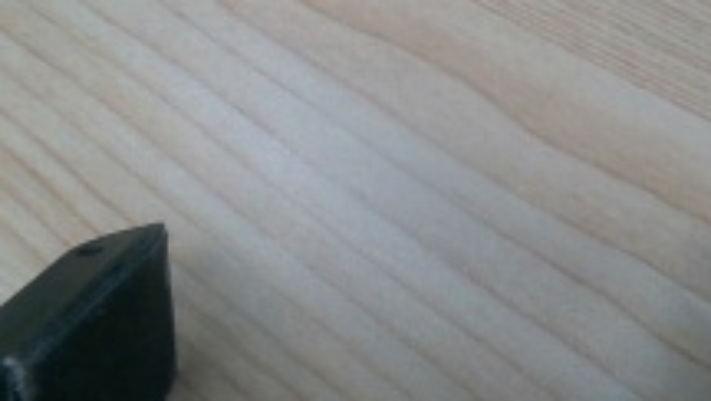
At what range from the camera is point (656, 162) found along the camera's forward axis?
0.12 meters

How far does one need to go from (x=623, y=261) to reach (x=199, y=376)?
0.233ft

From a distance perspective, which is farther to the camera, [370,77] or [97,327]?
[370,77]

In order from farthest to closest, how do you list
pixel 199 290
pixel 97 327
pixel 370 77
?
pixel 370 77 > pixel 199 290 > pixel 97 327

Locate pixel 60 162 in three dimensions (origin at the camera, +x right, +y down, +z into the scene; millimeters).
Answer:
(-51, -6, 126)

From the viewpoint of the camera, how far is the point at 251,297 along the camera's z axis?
0.376ft

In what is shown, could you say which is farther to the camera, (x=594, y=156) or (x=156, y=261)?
(x=594, y=156)

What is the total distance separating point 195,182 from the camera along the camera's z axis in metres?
0.12

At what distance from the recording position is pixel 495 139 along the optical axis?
12.8 centimetres

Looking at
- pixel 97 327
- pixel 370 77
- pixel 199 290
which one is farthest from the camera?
pixel 370 77

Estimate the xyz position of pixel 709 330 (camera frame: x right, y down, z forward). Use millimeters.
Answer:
(57, 21, 111)

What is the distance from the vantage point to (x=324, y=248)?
0.390 ft

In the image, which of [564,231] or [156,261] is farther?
[564,231]

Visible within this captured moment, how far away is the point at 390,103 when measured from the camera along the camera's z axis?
132mm

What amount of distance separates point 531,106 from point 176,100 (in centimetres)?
6.5

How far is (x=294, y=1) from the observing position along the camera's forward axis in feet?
0.47

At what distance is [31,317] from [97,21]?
0.287 ft

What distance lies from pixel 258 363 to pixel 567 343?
0.159 ft

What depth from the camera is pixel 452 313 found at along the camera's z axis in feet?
0.37

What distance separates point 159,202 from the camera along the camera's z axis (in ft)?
0.40

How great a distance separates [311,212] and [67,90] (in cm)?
5.2

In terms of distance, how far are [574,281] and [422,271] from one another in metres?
0.03

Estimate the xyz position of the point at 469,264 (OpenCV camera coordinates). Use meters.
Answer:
(0.019, 0.011, 0.117)
